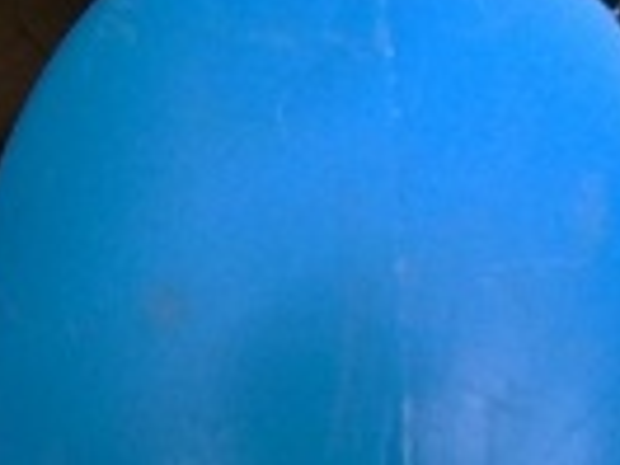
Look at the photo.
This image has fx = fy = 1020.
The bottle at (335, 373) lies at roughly 0.067 m from the camera.
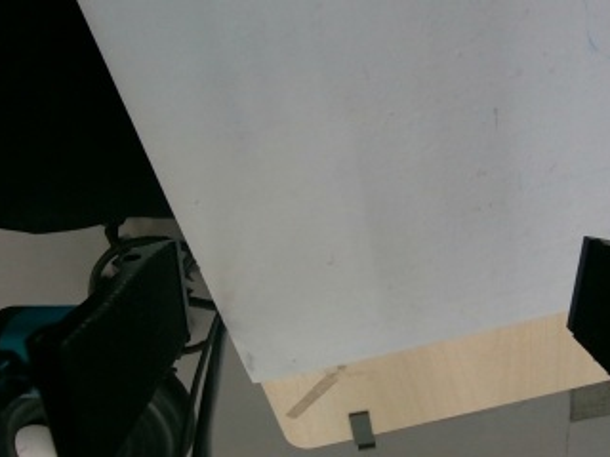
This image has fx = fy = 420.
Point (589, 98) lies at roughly 0.272 m from the camera.
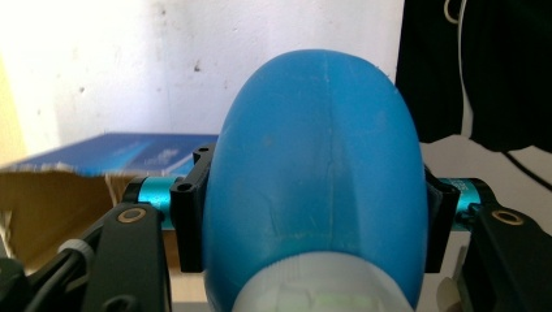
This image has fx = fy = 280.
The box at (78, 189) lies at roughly 0.344 m from the camera.
